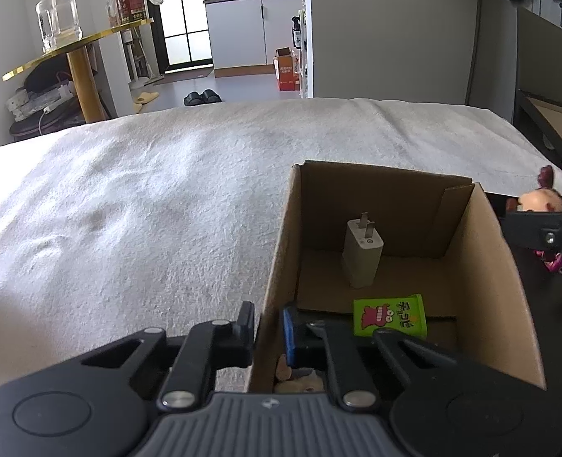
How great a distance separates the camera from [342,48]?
1302mm

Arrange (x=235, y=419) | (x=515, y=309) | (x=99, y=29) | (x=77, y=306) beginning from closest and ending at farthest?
(x=235, y=419), (x=515, y=309), (x=77, y=306), (x=99, y=29)

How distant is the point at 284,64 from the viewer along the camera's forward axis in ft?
6.274

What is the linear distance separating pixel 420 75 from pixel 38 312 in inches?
68.76

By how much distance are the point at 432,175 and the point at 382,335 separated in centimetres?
16.6

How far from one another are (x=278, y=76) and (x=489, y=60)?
140.7 cm

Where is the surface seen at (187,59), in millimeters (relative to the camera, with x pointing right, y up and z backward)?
(-950, 1764, -2746)

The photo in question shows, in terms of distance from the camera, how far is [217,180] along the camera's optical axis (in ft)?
1.348

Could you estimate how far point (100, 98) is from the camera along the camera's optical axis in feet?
4.408

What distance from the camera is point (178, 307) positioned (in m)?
0.248

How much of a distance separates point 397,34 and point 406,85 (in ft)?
0.945

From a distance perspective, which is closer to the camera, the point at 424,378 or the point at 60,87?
the point at 424,378

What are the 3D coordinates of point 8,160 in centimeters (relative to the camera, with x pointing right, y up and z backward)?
(-75.3, 19.6, -58.8)

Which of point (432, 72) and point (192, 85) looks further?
point (192, 85)

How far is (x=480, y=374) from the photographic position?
6.0cm

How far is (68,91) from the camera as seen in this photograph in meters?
1.102

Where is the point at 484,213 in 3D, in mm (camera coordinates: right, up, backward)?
(150, 12, -190)

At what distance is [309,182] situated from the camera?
0.235m

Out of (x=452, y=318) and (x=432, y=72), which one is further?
(x=432, y=72)

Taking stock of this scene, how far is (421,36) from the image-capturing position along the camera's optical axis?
3.995 feet

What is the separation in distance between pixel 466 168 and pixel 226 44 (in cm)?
250.9

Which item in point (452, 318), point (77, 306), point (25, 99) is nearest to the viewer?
point (452, 318)

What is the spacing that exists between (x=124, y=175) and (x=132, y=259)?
0.216 m
